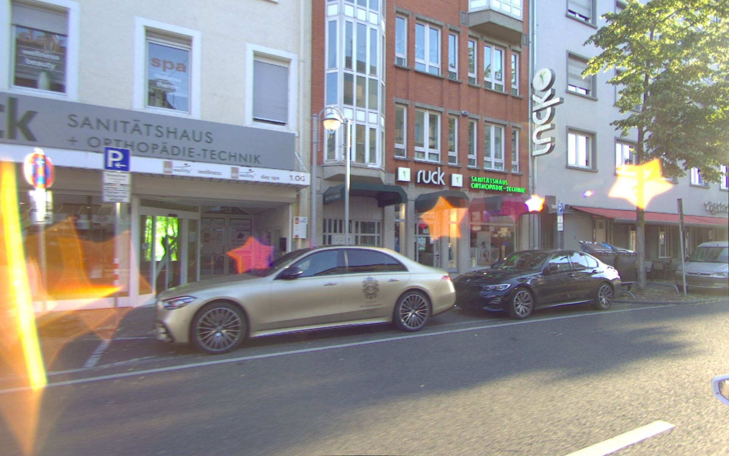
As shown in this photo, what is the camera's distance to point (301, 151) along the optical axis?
10.4m

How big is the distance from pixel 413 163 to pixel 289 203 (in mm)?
4318

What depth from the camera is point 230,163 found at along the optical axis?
27.6ft

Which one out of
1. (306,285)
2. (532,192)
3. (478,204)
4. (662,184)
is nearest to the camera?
(306,285)

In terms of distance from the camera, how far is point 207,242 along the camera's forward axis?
1434 cm

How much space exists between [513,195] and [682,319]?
229 inches

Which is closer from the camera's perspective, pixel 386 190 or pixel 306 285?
pixel 306 285

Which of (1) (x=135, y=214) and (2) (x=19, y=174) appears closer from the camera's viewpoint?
(2) (x=19, y=174)

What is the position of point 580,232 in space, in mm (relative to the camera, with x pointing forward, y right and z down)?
(16069, 9158, 66)

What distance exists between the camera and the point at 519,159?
566 inches

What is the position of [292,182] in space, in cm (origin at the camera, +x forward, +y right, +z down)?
(951, -189, -119)

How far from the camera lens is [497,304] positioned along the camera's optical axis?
7606 mm

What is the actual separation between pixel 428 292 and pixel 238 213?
1036 centimetres

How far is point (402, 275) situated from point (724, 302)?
9.19m

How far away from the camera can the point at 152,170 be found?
7.88 meters

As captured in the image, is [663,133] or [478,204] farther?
[478,204]

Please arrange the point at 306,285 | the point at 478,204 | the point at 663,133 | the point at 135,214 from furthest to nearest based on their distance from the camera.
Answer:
the point at 478,204, the point at 663,133, the point at 135,214, the point at 306,285

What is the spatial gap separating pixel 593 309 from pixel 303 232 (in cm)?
733

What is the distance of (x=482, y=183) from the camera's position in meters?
13.2

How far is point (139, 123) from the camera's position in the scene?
299 inches

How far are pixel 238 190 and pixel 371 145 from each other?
4937 mm

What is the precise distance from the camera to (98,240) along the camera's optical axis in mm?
12591

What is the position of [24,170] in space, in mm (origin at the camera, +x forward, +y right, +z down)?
(7408, -6798, -1153)
